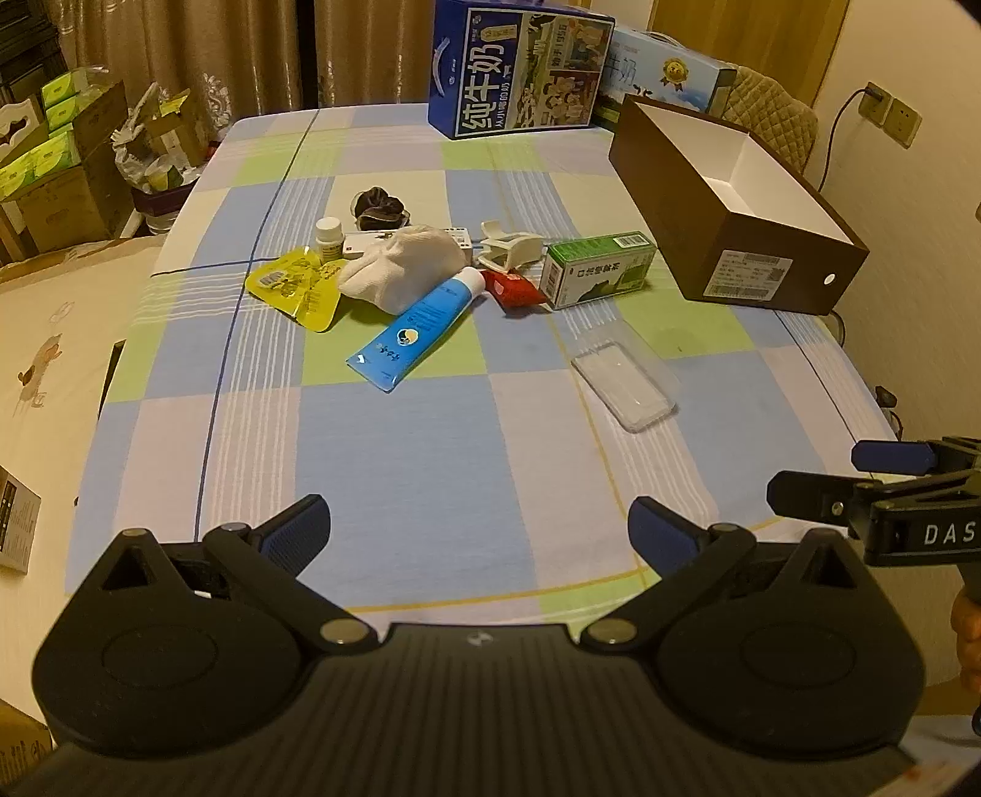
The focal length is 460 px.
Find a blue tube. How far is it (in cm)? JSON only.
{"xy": [396, 350], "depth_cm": 36.4}
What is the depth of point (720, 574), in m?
0.071
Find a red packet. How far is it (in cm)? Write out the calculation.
Position in the image: (512, 292)
Edges: (487, 287), (544, 296)
Span in the image = sqrt((544 - 487)**2 + (296 - 287)**2) = 58 px
Physical span ~ 5.4 cm
Distance = focal length * physical span / span in the image = 460 * 5.4 / 58 = 42.8 cm
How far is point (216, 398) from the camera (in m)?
0.323
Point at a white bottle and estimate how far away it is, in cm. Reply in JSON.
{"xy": [328, 228], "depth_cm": 40.0}
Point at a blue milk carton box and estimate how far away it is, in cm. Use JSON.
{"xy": [512, 65], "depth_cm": 55.7}
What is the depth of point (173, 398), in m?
0.317
